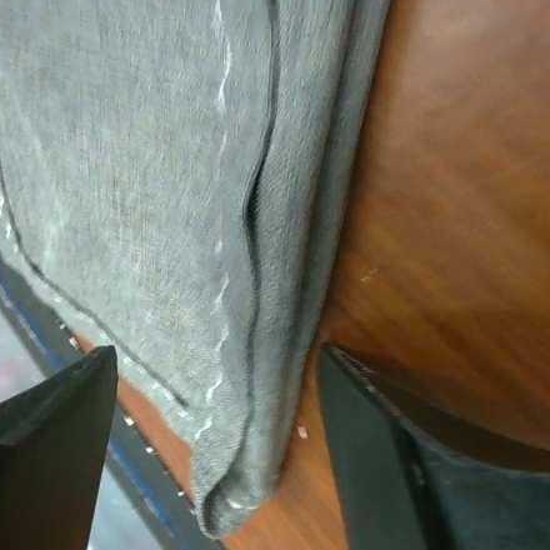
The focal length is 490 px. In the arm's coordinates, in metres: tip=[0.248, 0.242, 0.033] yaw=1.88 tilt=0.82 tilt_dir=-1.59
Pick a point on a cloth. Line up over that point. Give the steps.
Cloth: pixel (161, 135)
Where the gripper would land: (241, 338)
Offset right in the picture: about -0.044 m
Offset up in the picture: about 0.052 m
Picture right, in the arm's axes = (cos(yaw), sin(yaw)) = (cos(1.88), sin(1.88)) = (-0.304, 0.953)
Picture up, in the arm's axes = (-sin(yaw), cos(yaw)) = (-0.953, -0.304)
Move = offset right * picture right + offset up * picture up = -0.044 * (-0.304, 0.953) + 0.052 * (-0.953, -0.304) = (-0.036, -0.058) m
Target = tip + move = (0.248, 0.242) + (-0.036, -0.058) = (0.212, 0.184) m
Distance to move = sqrt((-0.036)^2 + (-0.058)^2) = 0.068 m
Lined up before the move (within 0.02 m)? 0.068 >= 0.02, so no
